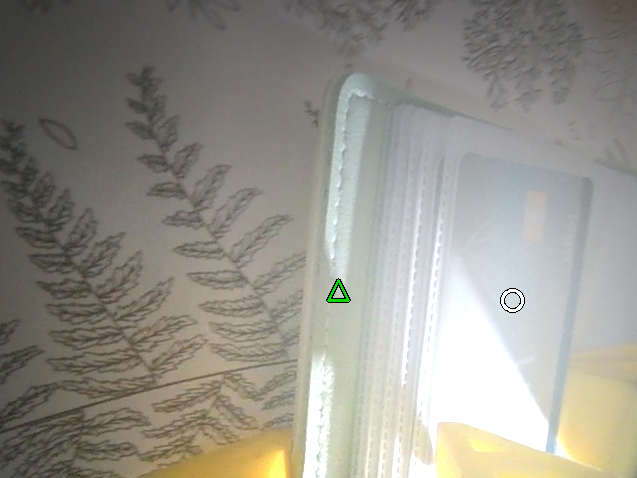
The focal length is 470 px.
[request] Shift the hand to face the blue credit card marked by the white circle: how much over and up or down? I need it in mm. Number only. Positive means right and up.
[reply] 34, 19
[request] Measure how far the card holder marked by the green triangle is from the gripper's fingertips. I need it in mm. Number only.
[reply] 34
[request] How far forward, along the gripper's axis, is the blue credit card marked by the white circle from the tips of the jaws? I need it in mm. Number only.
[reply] 27
